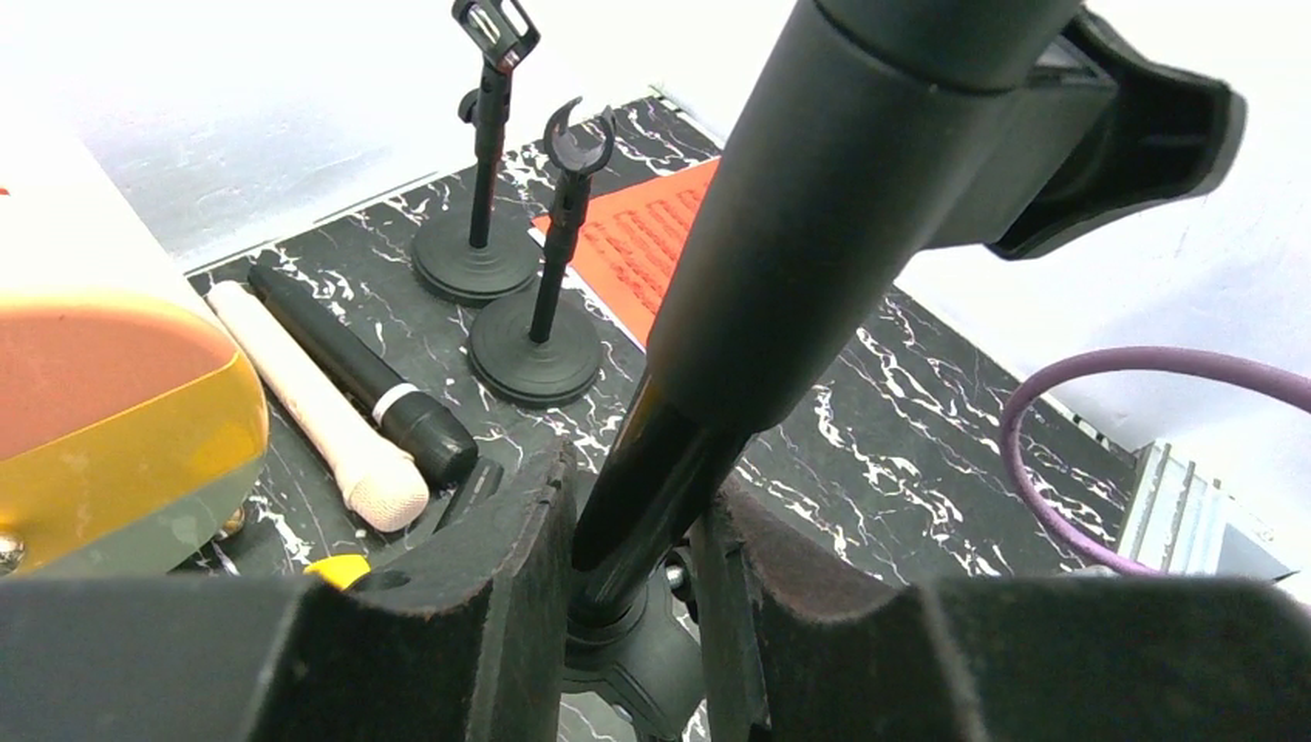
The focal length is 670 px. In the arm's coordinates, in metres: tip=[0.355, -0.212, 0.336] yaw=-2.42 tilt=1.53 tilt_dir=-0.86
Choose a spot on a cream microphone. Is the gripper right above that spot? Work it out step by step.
Cream microphone: at (379, 479)
Spot straight below the gripper: (478, 722)
Error right in the image ≈ -0.084 m
Error up in the image ≈ 0.126 m
Image right, in the arm's axes = (cos(yaw), sin(yaw)) = (cos(-2.42), sin(-2.42)) = (-0.751, -0.661)
Image up, in the arm's axes = (-sin(yaw), cos(yaw)) = (0.661, -0.751)
Move = error right · image right + error up · image up = -0.084 · (-0.751, -0.661) + 0.126 · (0.661, -0.751) = (0.146, -0.039) m
Target = tip + move = (0.355, -0.212) + (0.146, -0.039) = (0.501, -0.251) m
Length of the move = √(0.146² + (-0.039)²) = 0.151 m
Lined up (within 0.02 m)? 0.151 ≥ 0.02, so no
